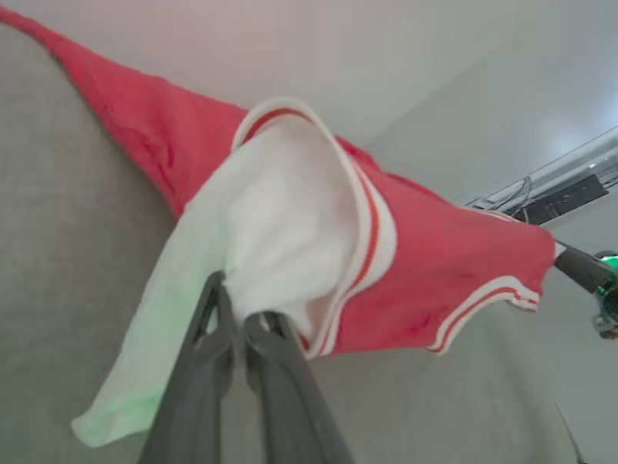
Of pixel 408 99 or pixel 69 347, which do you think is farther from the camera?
pixel 408 99

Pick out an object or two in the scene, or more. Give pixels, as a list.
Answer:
- garment [424,266]

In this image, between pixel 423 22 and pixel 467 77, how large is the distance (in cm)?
14.4

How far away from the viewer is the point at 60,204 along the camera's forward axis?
172mm

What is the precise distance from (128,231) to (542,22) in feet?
1.856

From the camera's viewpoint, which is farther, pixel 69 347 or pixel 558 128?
pixel 558 128

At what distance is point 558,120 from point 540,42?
28.1 centimetres

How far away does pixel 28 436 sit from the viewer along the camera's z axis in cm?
12.0

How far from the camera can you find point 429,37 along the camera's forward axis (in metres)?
0.464

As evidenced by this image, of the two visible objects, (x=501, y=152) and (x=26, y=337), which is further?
(x=501, y=152)

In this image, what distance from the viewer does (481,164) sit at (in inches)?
32.31

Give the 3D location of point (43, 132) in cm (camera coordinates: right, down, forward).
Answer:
(-14.6, -5.5, 18.7)

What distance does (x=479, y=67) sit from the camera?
21.59 inches

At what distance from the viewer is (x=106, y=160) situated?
206 mm

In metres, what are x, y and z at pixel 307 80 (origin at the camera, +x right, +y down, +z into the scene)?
(-0.003, -0.180, 0.456)

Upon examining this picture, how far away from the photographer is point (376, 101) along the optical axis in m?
0.530

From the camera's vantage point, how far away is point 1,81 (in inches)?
7.19

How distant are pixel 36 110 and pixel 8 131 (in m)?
0.025
